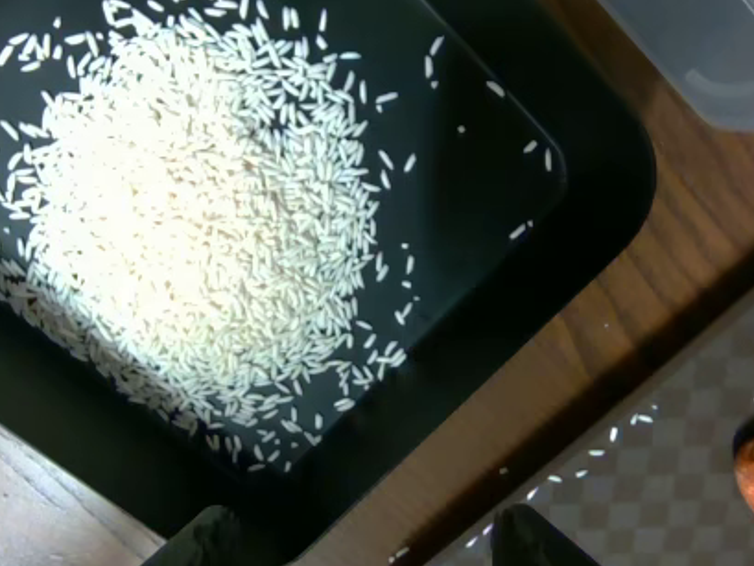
Straight-line range from the fingertips to the black tray at column 494, row 284: 132 millimeters.
